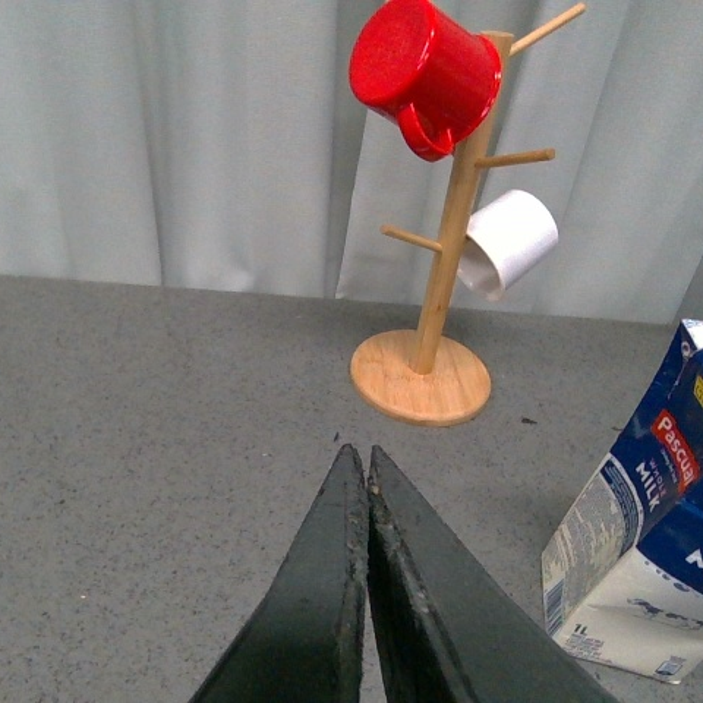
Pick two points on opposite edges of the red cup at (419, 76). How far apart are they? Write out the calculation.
True size ≈ 6.7 cm
Edge pixels: (383, 115), (464, 30)
Apparent size = √((464 - 383)² + (115 - 30)²) = 117 px
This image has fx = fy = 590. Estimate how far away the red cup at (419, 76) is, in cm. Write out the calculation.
Distance = focal length · true size / apparent size = 590 · 6.7 / 117 = 33.8 cm
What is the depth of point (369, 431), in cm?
49.1
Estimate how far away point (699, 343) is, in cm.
25.9
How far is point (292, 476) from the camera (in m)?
0.444
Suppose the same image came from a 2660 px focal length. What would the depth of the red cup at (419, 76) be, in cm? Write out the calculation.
Distance = focal length · true size / apparent size = 2660 · 6.7 / 117 = 152.3 cm
